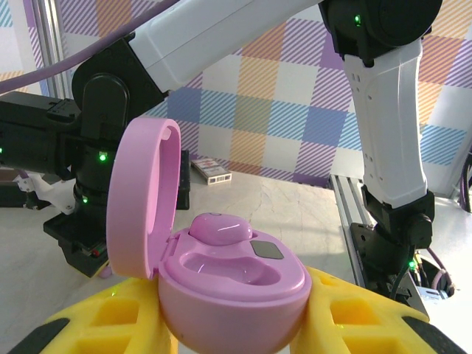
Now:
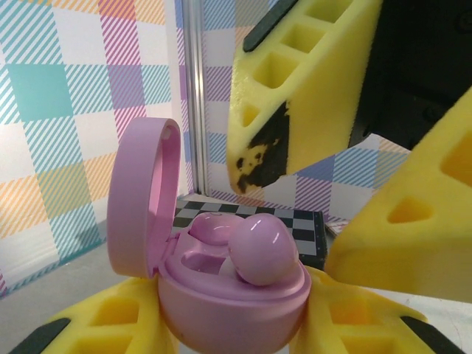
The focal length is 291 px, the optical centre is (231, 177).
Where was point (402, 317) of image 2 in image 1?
on the gripper
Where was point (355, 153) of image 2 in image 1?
[218, 97]
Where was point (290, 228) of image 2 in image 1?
hidden
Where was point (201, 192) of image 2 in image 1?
hidden
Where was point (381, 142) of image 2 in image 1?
[239, 87]
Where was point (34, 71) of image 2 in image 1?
out of view
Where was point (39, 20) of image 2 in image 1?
out of view
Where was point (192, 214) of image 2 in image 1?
hidden
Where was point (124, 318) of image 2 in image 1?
moved
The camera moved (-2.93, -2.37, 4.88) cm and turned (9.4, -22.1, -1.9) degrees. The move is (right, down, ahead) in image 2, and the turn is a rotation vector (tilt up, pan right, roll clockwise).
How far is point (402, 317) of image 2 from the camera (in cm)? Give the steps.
Match in image 1: it moves with the camera, so can't triangulate
Depth: about 6.9 cm
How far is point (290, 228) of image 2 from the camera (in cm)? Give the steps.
Match in image 1: hidden, so can't triangulate
Depth: about 55.0 cm
